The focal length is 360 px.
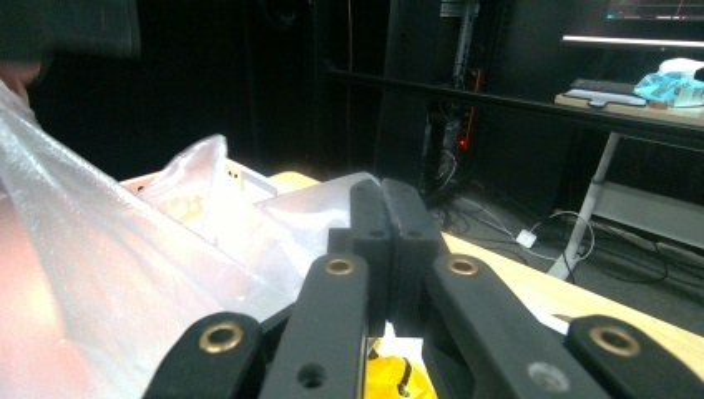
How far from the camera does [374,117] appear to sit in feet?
4.39

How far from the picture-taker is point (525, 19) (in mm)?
1549

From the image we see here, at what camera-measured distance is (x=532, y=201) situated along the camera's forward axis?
162.7 cm

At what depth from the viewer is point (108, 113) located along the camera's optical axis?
2.979ft

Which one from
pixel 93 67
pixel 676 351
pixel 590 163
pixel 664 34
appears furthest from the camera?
pixel 590 163

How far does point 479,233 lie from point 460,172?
0.34 meters

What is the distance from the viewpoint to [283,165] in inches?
54.70

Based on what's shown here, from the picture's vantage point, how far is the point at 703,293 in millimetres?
1417

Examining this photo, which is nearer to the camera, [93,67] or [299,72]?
[93,67]

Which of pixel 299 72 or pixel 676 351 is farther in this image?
pixel 299 72

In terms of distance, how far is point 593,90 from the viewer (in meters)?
1.08

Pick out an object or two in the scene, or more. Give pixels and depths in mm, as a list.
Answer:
- lit monitor (656, 20): 1187 mm
- keyboard (601, 87): 1117 mm
- equipment rack (457, 75): 1804 mm

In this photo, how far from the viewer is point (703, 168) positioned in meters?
1.38

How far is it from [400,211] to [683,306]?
1.81m

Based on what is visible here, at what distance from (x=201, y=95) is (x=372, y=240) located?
1.15 metres

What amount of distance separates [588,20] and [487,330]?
167.8 centimetres

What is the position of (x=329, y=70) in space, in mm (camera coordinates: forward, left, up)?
(1245, 75, 443)

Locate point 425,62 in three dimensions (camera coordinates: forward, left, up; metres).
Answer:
(1.466, -0.303, 0.557)
